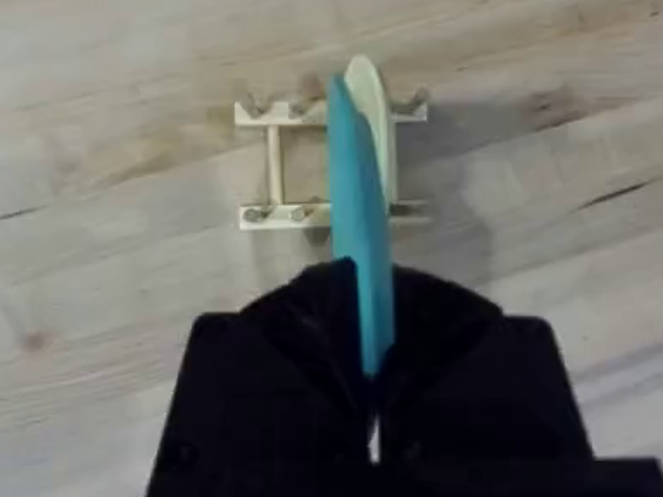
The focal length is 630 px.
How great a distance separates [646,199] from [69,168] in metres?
0.394

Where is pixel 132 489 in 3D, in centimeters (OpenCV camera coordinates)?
(-13.3, 16.1, 43.4)

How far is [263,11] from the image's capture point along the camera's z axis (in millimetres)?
422

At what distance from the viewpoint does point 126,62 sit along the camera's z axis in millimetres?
421

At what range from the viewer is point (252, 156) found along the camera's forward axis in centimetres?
42.6

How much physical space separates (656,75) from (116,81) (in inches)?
14.61

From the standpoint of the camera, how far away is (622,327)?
43.8 centimetres

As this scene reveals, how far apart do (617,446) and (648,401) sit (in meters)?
0.039

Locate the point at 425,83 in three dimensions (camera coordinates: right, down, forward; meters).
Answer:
(0.064, -0.113, 0.427)

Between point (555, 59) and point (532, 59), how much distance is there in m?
0.016

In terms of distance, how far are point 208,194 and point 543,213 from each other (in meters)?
0.230

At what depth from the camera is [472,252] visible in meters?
0.433

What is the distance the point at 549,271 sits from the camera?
0.435 metres

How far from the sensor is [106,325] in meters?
0.428

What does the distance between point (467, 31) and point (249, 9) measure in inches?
5.84

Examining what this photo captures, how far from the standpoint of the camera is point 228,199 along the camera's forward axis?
0.427 m

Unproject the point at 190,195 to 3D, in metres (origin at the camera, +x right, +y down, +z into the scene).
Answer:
(-0.093, -0.035, 0.426)

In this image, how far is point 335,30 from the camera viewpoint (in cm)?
42.4
